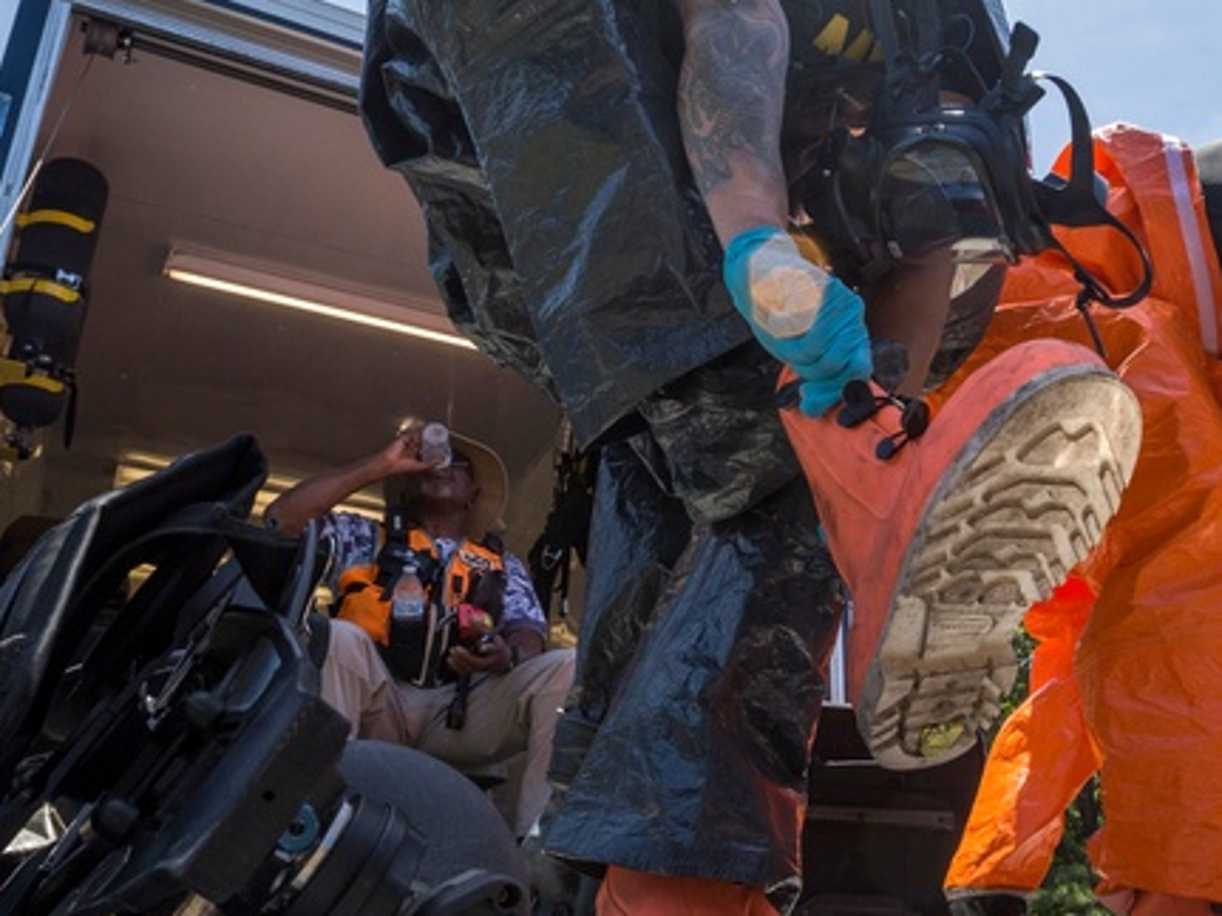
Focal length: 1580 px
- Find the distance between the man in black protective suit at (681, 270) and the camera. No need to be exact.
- 1.4 meters
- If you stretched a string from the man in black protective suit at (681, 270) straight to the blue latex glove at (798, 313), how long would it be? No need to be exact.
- 0.2 meters
